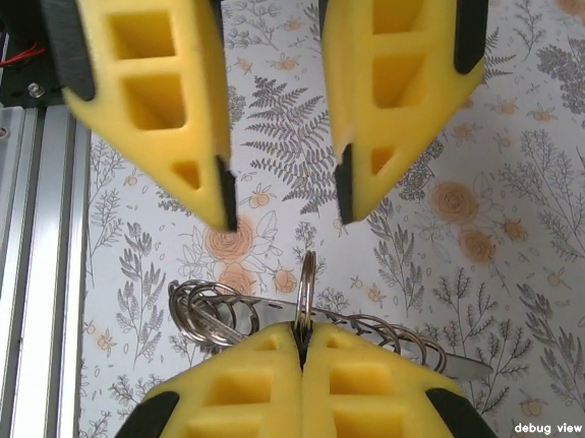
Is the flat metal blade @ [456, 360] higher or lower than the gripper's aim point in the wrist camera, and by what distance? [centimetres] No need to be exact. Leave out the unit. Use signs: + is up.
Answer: -16
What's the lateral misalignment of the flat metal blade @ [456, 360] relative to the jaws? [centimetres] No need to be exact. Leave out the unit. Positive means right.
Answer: 12
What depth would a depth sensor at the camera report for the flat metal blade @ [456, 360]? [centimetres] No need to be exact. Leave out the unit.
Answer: 29
